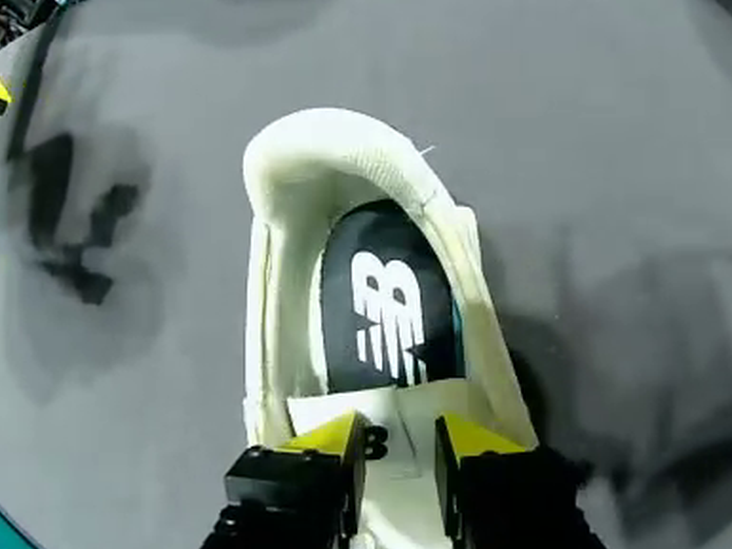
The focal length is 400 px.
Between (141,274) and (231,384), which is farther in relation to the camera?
(141,274)

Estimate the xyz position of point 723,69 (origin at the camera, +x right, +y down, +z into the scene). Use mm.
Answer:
(259, -156, 179)

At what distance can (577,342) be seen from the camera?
18.2 cm

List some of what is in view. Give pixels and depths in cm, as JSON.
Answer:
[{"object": "black insole", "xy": [386, 306], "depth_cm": 16.3}, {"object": "white tongue", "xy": [398, 527], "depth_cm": 11.4}]

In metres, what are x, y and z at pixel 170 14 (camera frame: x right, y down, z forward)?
(-0.186, -0.229, 0.275)

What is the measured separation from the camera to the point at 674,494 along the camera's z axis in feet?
0.51

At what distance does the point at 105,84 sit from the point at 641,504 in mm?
505

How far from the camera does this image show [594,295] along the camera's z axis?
0.18 m

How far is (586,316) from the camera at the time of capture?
183 mm

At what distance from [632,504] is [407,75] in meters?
0.28

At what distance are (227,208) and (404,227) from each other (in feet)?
0.40

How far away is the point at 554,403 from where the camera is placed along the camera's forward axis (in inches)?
7.07

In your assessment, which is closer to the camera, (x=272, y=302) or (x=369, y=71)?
(x=272, y=302)

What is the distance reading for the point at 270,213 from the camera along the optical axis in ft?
0.40

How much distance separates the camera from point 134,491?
0.22m

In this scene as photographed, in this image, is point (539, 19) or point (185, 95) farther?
point (185, 95)

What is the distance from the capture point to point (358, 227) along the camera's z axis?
0.17 meters

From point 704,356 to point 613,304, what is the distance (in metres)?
0.07
